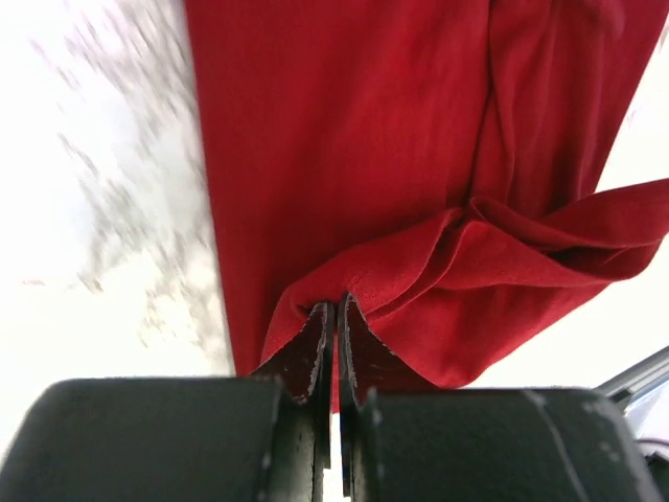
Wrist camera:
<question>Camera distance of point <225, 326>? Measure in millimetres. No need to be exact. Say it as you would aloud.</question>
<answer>One hundred eighty-eight millimetres.</answer>
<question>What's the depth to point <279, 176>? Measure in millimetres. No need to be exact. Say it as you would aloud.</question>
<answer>One hundred fifty-seven millimetres.</answer>
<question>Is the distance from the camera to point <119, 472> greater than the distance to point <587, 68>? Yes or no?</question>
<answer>No.</answer>
